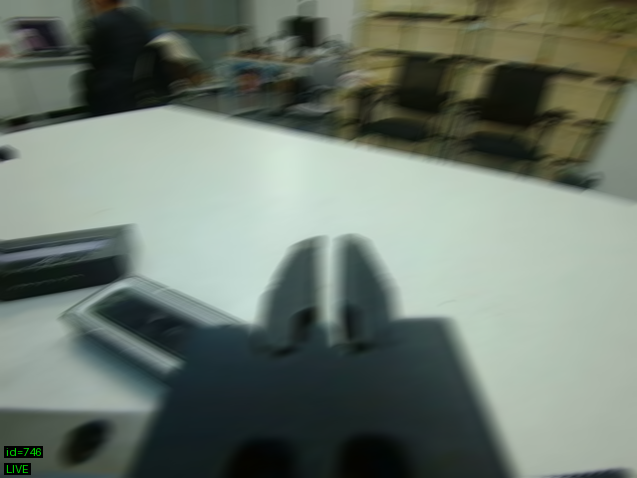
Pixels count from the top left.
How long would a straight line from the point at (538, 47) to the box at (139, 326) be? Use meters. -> roughly 3.01 m
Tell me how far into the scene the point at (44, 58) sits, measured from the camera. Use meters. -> The point at (44, 58) sits about 2.08 m away.
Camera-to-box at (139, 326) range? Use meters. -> Its depth is about 0.19 m.
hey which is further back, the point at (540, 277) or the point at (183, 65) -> Looks like the point at (183, 65).
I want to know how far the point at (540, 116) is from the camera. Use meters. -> The camera is 2.17 m from the point at (540, 116).
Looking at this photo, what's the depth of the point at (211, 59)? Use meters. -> The camera is 4.56 m from the point at (211, 59).
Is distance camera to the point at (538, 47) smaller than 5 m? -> yes
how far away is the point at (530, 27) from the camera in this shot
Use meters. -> About 2.11 m from the camera.
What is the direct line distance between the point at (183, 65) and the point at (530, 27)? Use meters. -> They're about 2.55 m apart.
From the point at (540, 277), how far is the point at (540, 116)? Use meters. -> About 2.55 m, straight-line.
